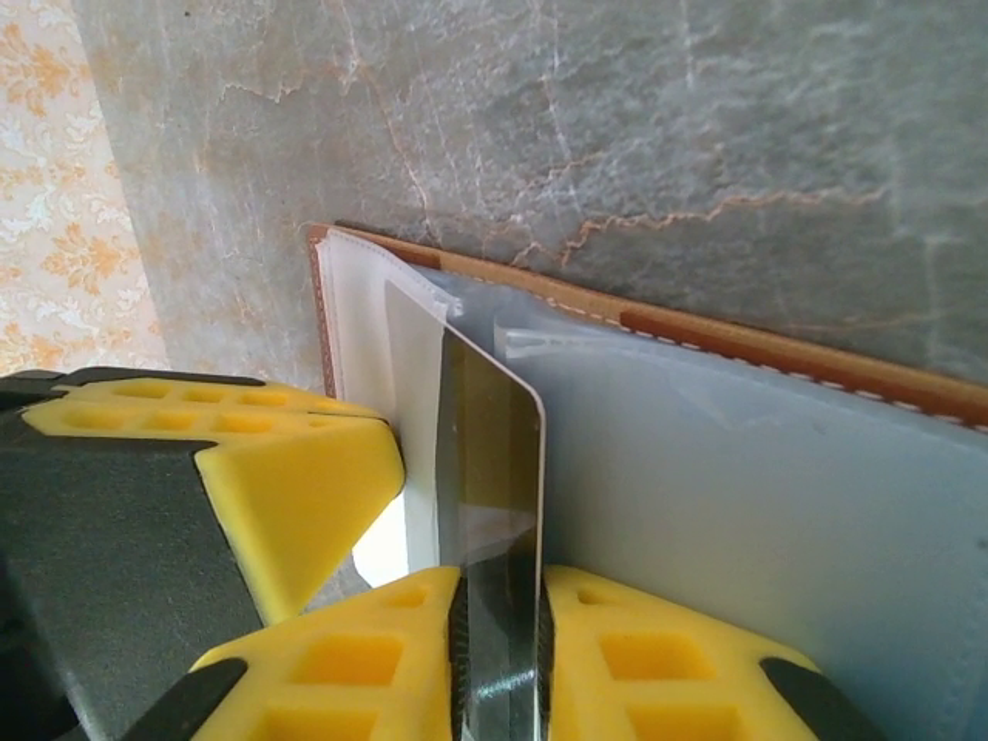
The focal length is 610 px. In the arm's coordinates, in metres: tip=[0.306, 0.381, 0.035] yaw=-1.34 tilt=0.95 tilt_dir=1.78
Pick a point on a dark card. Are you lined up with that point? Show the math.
Dark card: pixel (494, 463)
Going straight down, the gripper lands at: (510, 588)
Error right in the image: about -0.007 m
Error up in the image: about 0.019 m
Image right, in the arm's axes = (cos(yaw), sin(yaw)) = (cos(-1.34), sin(-1.34)) = (0.229, -0.973)
Image up, in the arm's axes = (-sin(yaw), cos(yaw)) = (0.973, 0.229)
Move = error right * image right + error up * image up = -0.007 * (0.229, -0.973) + 0.019 * (0.973, 0.229) = (0.017, 0.011) m
Goal = tip + move = (0.306, 0.381) + (0.017, 0.011) = (0.323, 0.392) m
Distance to move = sqrt(0.017^2 + 0.011^2) = 0.02025 m
Lined up (within 0.02 m)? 0.02025 >= 0.02, so no
